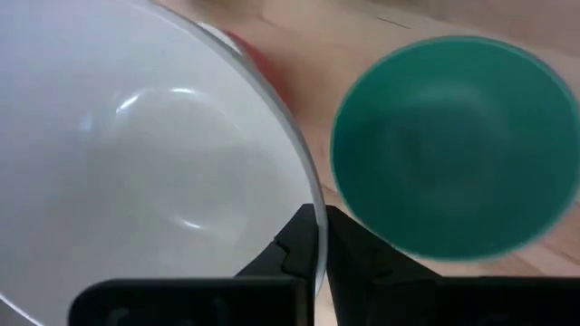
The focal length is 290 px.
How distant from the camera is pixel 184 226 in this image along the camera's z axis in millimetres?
151

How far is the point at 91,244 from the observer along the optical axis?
146 mm

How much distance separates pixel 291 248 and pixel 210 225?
0.088 metres

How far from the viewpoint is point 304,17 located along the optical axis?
0.949 feet

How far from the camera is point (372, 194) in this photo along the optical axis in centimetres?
24.2

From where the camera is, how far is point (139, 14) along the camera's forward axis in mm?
105

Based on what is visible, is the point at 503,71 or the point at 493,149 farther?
the point at 493,149

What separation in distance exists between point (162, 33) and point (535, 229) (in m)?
0.225

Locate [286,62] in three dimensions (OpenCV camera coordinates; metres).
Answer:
(-0.006, -0.109, 0.307)

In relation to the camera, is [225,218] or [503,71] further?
[503,71]

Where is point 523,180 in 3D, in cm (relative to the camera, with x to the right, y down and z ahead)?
(15.8, 1.0, 19.9)

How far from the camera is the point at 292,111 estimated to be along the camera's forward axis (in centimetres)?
31.4

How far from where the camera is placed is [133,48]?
4.56 inches

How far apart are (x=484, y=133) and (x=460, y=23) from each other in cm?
8.9

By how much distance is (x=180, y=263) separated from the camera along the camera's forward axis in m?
0.147

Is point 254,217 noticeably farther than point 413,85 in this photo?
No

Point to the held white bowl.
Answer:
(137, 172)

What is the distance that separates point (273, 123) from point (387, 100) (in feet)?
0.501
